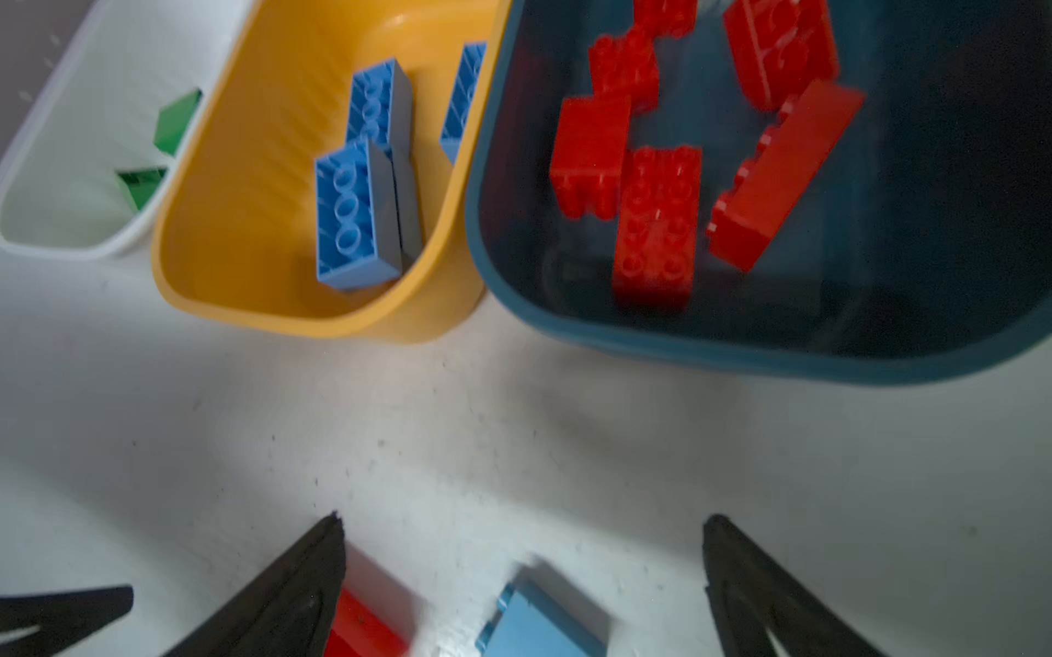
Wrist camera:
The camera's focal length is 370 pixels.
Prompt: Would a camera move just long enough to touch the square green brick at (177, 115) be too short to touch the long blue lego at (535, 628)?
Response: no

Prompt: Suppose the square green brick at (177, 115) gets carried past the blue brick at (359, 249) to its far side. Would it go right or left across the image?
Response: right

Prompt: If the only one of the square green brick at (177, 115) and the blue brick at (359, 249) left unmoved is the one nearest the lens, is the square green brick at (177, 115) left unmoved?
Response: no

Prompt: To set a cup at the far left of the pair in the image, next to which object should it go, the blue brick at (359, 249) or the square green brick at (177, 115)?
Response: the square green brick

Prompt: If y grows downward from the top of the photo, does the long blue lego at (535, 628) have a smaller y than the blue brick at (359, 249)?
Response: no

